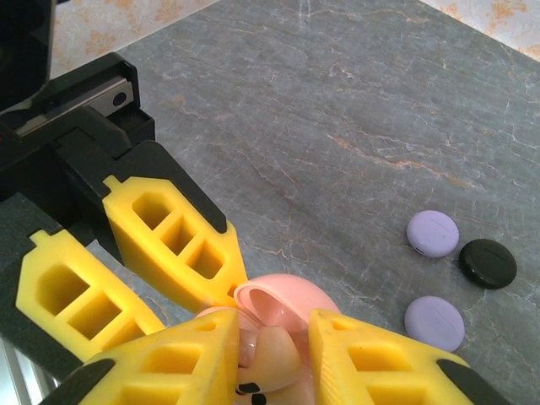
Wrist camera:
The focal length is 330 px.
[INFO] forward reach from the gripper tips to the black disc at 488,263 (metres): 0.184
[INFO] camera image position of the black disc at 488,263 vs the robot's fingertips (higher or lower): higher
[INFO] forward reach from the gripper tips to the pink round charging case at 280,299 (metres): 0.006
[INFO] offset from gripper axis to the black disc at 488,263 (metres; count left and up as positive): (-0.203, -0.118)
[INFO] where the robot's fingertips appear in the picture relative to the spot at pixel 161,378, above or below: above
